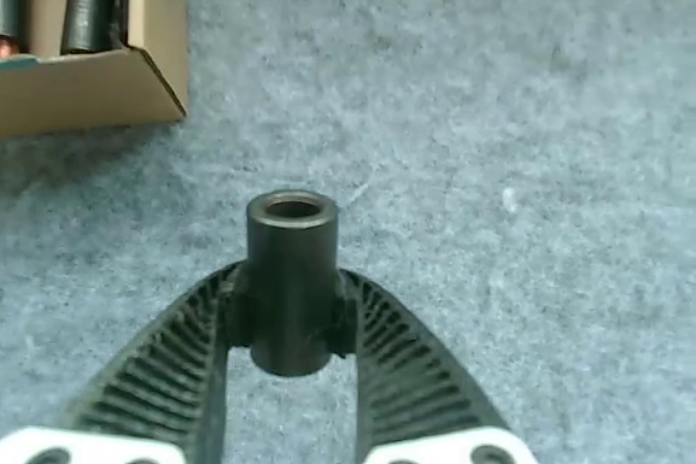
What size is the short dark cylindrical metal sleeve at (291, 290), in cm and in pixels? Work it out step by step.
True size ≈ 3.8 cm
Endpoints: (287, 190), (296, 375)
Size in the image = sqrt((296 - 287)^2 + (375 - 190)^2) = 185 px
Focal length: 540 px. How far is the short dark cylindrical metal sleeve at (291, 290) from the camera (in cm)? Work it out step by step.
Distance from the camera = focal length * true size / size in the image = 540 * 3.8 / 185 = 11.1 cm
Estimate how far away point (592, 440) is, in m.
0.172
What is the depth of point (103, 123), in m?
0.211
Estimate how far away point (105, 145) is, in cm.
21.3
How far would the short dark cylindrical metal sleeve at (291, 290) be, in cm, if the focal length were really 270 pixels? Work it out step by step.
Distance from the camera = focal length * true size / size in the image = 270 * 3.8 / 185 = 5.5 cm
